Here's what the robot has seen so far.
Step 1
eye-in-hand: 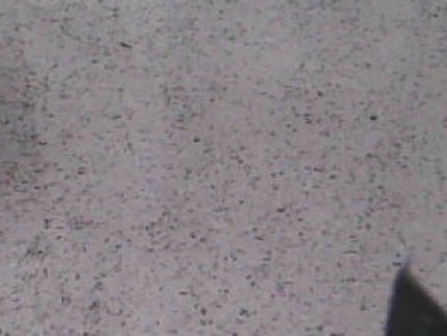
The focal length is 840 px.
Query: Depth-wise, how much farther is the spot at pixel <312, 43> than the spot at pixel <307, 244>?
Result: 3.3 inches
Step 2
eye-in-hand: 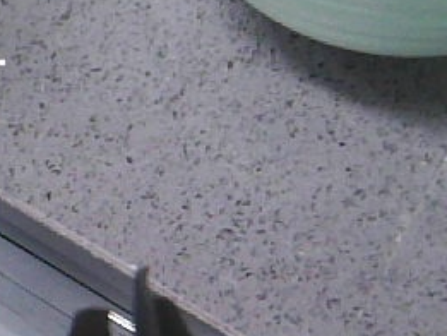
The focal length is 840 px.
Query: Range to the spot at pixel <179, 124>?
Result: 13.0 inches
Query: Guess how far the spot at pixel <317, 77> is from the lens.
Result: 13.2 inches
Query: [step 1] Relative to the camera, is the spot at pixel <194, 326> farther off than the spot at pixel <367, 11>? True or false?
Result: false
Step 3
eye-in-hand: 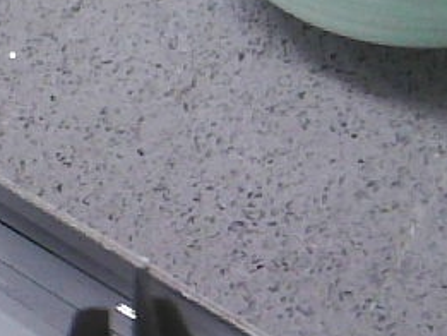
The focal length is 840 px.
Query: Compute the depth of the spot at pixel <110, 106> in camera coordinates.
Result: 13.2 inches
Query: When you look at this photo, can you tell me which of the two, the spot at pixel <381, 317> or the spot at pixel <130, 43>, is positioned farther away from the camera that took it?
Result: the spot at pixel <130, 43>
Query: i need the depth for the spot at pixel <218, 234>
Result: 12.2 inches
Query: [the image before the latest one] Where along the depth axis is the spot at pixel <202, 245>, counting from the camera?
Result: 12.2 inches
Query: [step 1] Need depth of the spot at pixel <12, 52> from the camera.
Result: 16.3 inches
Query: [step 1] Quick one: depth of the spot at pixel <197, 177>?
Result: 14.4 inches
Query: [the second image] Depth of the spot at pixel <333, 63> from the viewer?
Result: 13.3 inches
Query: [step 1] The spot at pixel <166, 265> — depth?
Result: 13.2 inches
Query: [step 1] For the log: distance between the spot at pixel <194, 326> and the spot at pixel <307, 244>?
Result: 2.4 inches
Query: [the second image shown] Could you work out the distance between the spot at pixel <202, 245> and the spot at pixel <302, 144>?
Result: 2.1 inches
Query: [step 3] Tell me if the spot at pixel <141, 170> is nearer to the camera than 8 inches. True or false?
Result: false
